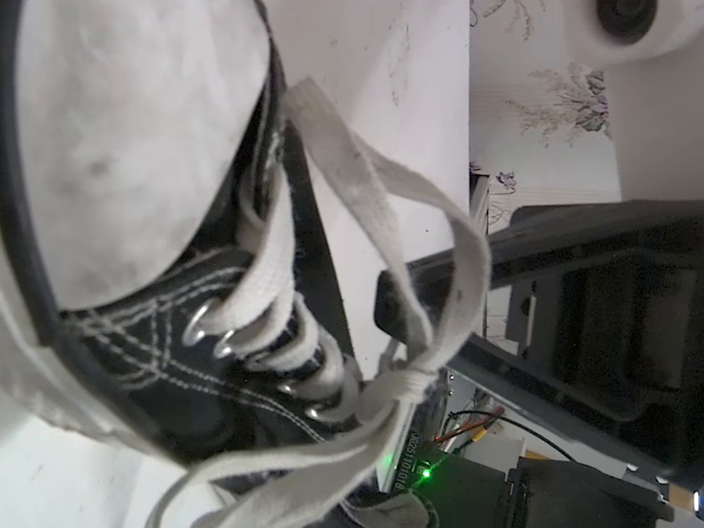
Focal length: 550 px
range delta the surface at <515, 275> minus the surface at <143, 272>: 9 cm.
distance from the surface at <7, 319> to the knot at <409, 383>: 9 cm.
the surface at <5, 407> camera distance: 9 cm.
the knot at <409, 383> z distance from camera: 14 cm.
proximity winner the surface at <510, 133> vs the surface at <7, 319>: The surface at <7, 319>.
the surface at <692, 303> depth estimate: 17 cm.
